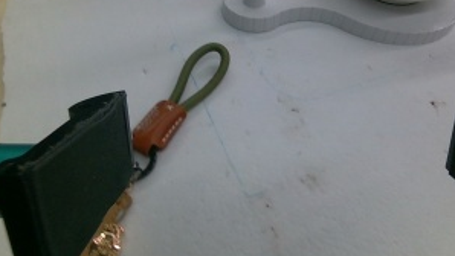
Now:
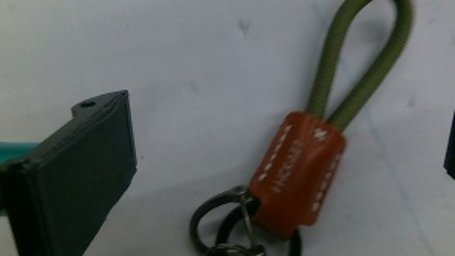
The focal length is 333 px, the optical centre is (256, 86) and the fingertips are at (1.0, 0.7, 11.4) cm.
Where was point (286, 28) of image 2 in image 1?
[167, 70]
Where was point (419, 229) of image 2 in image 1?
[227, 157]
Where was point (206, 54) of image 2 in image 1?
[123, 84]
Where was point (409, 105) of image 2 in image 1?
[231, 102]
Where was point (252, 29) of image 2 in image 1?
[150, 72]
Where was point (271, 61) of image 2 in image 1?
[156, 84]
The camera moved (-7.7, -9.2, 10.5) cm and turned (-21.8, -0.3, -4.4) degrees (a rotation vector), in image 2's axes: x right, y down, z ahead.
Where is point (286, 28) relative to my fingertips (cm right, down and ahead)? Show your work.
In image 1: (167, 70)
Lens distortion: small
Corrected for the turn = (167, 70) rotated by (21.8, 0.3, 4.4) degrees = (167, -74)
Disparity in x = 167 - 286 = -119 px
Pixels from centre = 167 - 256 = -89 px
Depth = (focal length · move right - pixels from centre · move ahead) / disparity = (333 · (-7.7) - (-89) · 10.5) / (-119) = (-2564.1 - (-934.5)) / (-119) = -1629.6 / (-119) = 13.7 cm
Right of the camera = (x - centre x) · depth / focal length = (286 - 256) · 13.7 / 333 = 1.2 cm
Down from the camera = (y - centre y) · depth / focal length = (28 - 86) · 13.7 / 333 = -2.4 cm
Offset = (right, down, depth) - fingertips = (1.2, -2.4, 13.7) - (1.0, 0.7, 11.4) = (0.2, -3.1, 2.3) cm
Between the fingers? no
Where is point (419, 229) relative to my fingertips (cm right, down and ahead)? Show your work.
In image 1: (227, 157)
Lens distortion: small
Corrected for the turn = (227, 157) rotated by (21.8, 0.3, 4.4) degrees = (229, 26)
Disparity in y = 26 - 229 = -203 px
Pixels from centre = 26 - 86 = -60 px
Depth = (focal length · move down - pixels from centre · move ahead) / disparity = (333 · (-9.2) - (-60) · 10.5) / (-203) = (-3063.6 - (-630)) / (-203) = -2433.6 / (-203) = 12.0 cm
Right of the camera = (x - centre x) · depth / focal length = (419 - 256) · 12.0 / 333 = 5.9 cm
Down from the camera = (y - centre y) · depth / focal length = (229 - 86) · 12.0 / 333 = 5.2 cm
Offset = (right, down, depth) - fingertips = (5.9, 5.2, 12.0) - (1.0, 0.7, 11.4) = (4.9, 4.5, 0.6) cm
Between the fingers? no
